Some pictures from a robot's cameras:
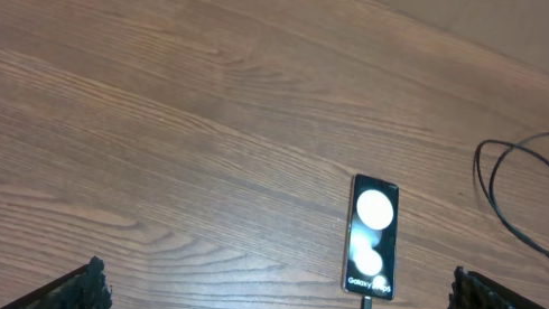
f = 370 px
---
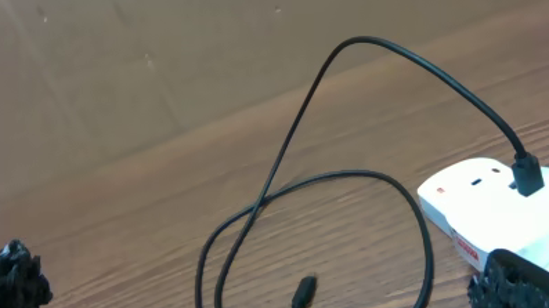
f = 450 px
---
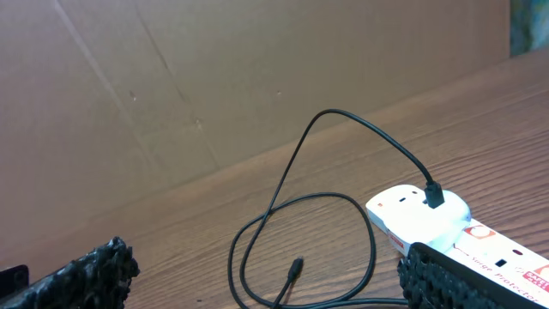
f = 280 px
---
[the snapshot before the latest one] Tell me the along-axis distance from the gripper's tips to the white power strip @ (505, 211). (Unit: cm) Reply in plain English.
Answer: Around 12.7 cm to go.
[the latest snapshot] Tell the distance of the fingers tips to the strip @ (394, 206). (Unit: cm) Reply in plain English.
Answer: Roughly 25.3 cm.
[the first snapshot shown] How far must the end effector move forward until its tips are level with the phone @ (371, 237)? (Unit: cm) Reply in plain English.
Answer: It's 32.3 cm.
